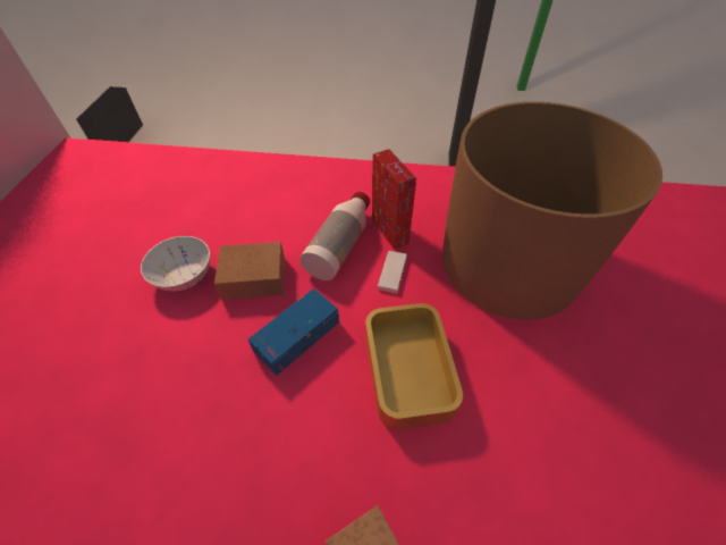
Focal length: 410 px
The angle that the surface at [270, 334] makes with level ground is 0°.
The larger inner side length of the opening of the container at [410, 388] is 13cm.
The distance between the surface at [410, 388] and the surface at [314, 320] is 14cm.
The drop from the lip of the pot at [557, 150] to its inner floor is 18cm.
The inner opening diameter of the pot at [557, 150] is 20cm.
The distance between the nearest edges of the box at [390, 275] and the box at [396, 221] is 1cm.
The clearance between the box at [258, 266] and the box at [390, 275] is 13cm.
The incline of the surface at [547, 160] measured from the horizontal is 88°.
